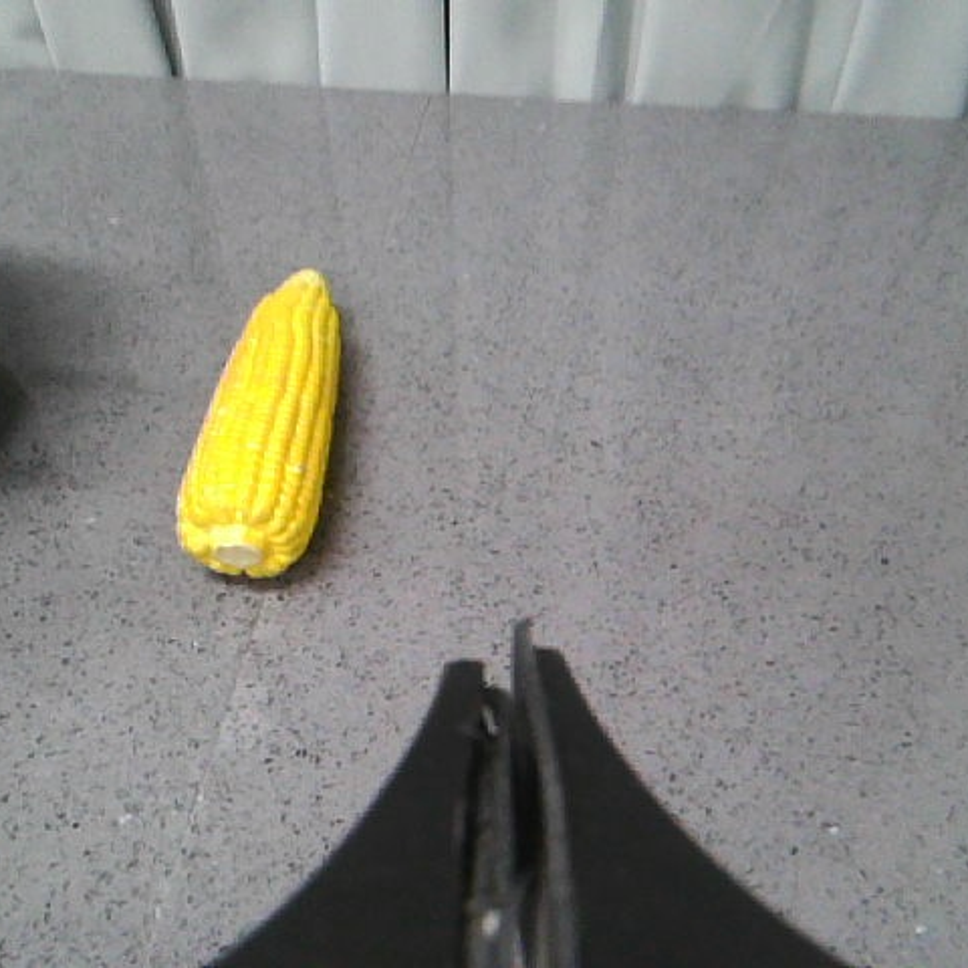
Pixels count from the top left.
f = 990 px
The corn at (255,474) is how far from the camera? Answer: 359mm
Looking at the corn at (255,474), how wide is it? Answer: 47mm
